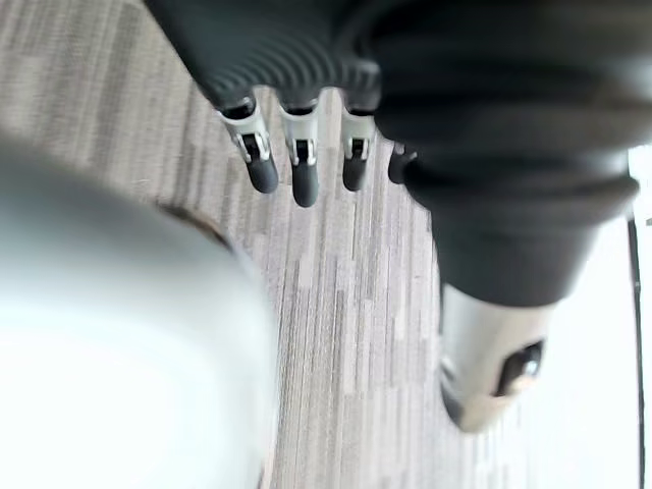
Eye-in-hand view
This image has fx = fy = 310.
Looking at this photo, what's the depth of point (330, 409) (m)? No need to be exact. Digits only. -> 0.71
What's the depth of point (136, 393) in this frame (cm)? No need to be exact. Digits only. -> 10
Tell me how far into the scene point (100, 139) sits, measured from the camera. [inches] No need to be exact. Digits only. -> 20
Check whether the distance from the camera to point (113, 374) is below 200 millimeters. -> yes
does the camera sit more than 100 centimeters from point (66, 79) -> no
